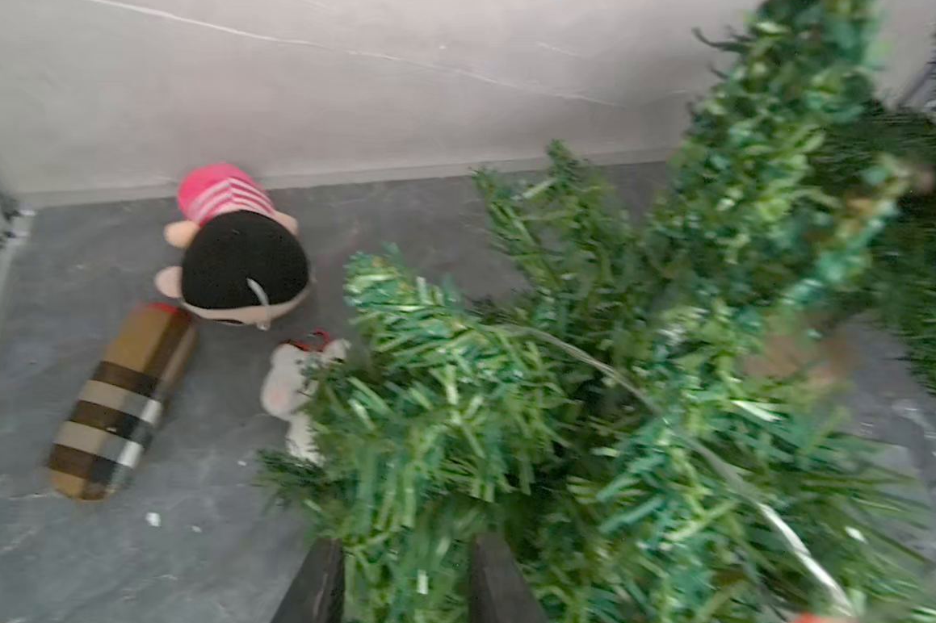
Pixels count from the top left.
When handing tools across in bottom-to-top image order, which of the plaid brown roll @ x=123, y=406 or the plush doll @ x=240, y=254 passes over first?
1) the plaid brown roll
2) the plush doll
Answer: 1
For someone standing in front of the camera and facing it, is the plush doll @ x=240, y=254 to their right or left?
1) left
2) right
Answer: 2
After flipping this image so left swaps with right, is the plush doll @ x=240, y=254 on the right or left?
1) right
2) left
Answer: 1
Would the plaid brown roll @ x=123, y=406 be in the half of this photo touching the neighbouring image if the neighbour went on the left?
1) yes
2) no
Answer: 1
